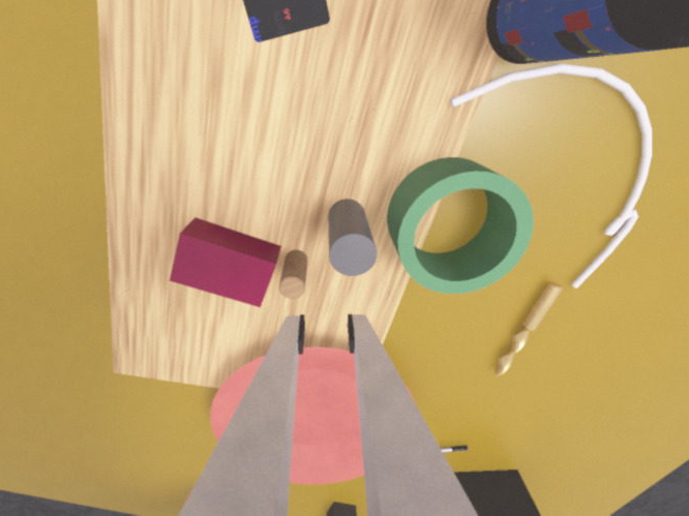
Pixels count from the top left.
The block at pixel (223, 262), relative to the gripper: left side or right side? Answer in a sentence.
Relative to my fingers, the block at pixel (223, 262) is on my left.

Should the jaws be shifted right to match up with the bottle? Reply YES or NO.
YES

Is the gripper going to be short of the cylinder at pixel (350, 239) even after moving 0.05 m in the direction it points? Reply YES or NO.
YES

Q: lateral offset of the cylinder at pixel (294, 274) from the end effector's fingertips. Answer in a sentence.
The side-to-side move that centers the gripper on the cylinder at pixel (294, 274) is 0.025 m left.

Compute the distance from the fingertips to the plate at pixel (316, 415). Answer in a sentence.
From the fingertips, the distance to the plate comes to 0.286 m.

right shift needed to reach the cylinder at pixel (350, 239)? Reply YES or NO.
YES

